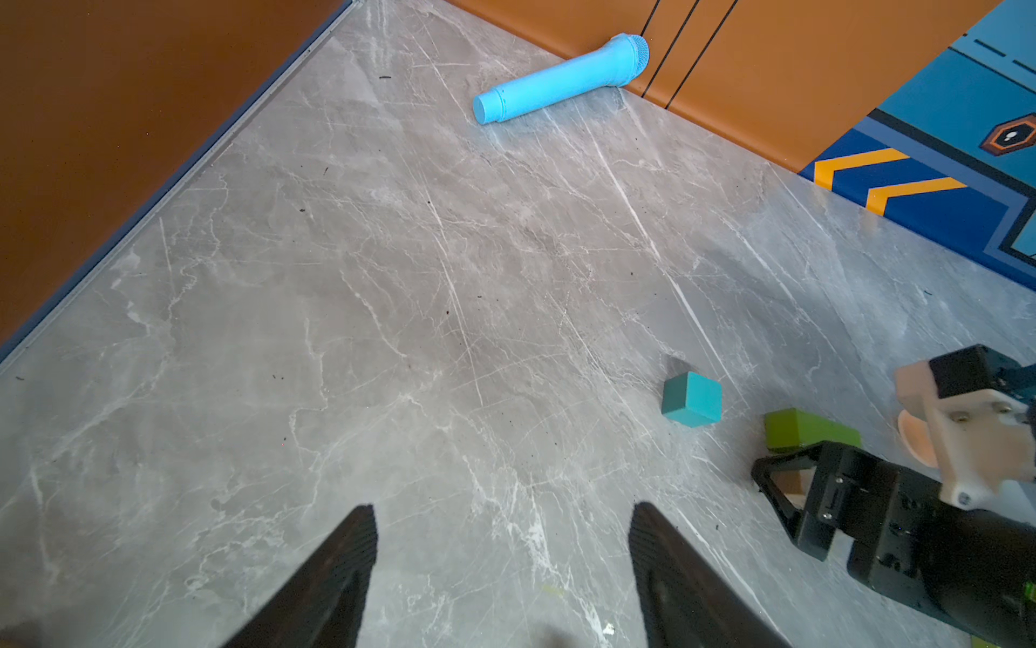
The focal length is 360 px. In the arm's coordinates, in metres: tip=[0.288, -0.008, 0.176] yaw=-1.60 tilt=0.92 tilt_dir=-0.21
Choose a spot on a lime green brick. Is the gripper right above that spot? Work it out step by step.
Lime green brick: at (796, 428)
Spot straight below the gripper: (443, 511)
Error right in the picture ≈ 0.274 m
Error up in the picture ≈ 0.051 m
Picture right, in the arm's axes = (cos(yaw), sin(yaw)) = (cos(-1.60), sin(-1.60)) = (-0.029, -1.000)
Picture up, in the arm's axes = (-sin(yaw), cos(yaw)) = (1.000, -0.029)
Move = error right · picture right + error up · picture up = 0.274 · (-0.029, -1.000) + 0.051 · (1.000, -0.029) = (0.043, -0.275) m
Goal = tip + move = (0.288, -0.008) + (0.043, -0.275) = (0.331, -0.283) m
Distance to move = √(0.043² + (-0.275)²) = 0.278 m
Lined up (within 0.02 m)? 0.278 ≥ 0.02, so no
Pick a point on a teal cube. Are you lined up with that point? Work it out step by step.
Teal cube: at (692, 395)
Spot straight below the gripper: (443, 511)
Error right in the picture ≈ 0.181 m
Error up in the picture ≈ 0.072 m
Picture right, in the arm's axes = (cos(yaw), sin(yaw)) = (cos(-1.60), sin(-1.60)) = (-0.029, -1.000)
Picture up, in the arm's axes = (-sin(yaw), cos(yaw)) = (1.000, -0.029)
Move = error right · picture right + error up · picture up = 0.181 · (-0.029, -1.000) + 0.072 · (1.000, -0.029) = (0.067, -0.183) m
Goal = tip + move = (0.288, -0.008) + (0.067, -0.183) = (0.355, -0.191) m
Distance to move = √(0.067² + (-0.183)²) = 0.195 m
Lined up (within 0.02 m)? 0.195 ≥ 0.02, so no
